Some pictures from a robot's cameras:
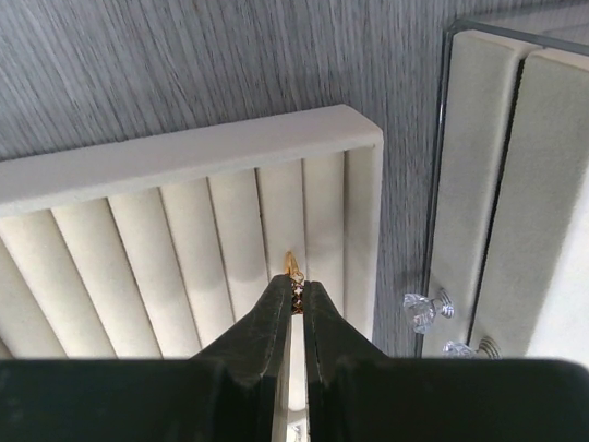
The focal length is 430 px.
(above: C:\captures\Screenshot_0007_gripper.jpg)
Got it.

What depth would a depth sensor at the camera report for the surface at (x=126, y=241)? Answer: 13.2 cm
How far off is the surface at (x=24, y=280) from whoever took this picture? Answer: 12.8 cm
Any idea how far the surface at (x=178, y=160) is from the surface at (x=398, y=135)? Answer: 8.6 cm
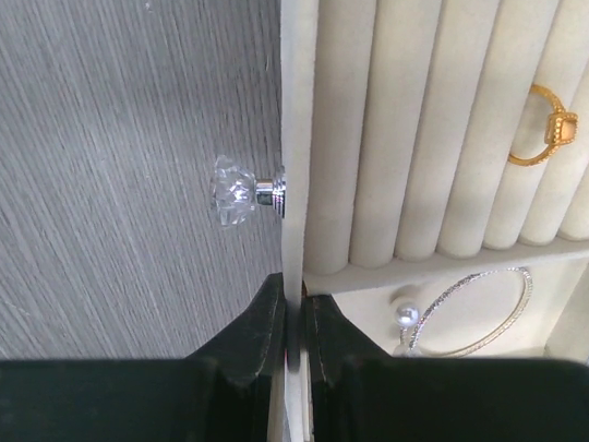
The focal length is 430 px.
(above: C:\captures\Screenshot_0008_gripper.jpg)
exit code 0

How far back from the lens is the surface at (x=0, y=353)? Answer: 23.6 cm
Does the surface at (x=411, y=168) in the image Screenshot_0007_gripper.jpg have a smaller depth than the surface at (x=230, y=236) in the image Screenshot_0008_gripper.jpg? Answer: yes
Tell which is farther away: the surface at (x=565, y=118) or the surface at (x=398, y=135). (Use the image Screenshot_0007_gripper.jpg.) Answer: the surface at (x=398, y=135)
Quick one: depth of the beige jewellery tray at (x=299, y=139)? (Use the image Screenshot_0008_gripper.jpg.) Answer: 10.3 cm
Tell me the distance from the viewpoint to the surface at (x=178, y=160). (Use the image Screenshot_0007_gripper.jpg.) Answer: 11.8 cm
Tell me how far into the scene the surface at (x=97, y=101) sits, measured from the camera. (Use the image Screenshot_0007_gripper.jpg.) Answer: 12.5 cm
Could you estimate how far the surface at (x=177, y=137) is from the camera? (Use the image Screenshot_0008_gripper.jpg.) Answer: 19.0 cm
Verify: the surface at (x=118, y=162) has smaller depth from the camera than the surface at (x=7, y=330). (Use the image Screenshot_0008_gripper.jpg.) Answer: yes
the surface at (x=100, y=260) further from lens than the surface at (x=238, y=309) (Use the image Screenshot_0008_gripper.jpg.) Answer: no
